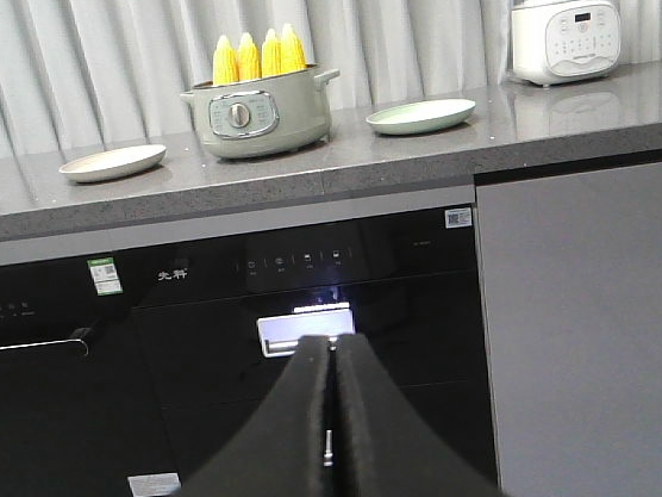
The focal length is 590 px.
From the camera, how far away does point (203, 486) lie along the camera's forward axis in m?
0.07

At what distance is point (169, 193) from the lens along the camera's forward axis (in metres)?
0.92

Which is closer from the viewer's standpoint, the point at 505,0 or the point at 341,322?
the point at 341,322

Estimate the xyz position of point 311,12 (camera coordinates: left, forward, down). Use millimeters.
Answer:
(47, 1405, -568)

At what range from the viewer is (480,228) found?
0.91m

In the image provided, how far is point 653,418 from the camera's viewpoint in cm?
101.9

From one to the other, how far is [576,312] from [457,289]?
0.632ft

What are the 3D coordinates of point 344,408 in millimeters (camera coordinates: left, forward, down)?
(-2, 95, 25)

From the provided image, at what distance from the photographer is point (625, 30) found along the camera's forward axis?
52.84 inches

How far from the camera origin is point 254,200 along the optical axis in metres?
0.91

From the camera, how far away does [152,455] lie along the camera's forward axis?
1.13 m

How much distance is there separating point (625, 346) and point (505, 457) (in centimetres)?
29.1

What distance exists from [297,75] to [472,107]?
0.998ft

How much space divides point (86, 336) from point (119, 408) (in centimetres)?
16.0

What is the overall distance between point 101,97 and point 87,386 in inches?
31.09

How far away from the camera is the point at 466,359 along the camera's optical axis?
1.00 m

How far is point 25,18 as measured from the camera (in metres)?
1.49

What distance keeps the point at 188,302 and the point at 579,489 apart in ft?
2.55

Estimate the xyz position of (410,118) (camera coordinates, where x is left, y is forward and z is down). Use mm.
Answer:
(-152, 1122, -249)

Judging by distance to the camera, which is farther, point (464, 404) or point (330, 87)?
point (330, 87)

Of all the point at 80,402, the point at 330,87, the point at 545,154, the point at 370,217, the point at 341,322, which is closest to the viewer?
the point at 545,154

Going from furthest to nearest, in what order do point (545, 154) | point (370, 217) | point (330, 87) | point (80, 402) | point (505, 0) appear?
point (330, 87), point (505, 0), point (80, 402), point (370, 217), point (545, 154)

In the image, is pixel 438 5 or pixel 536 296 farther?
pixel 438 5
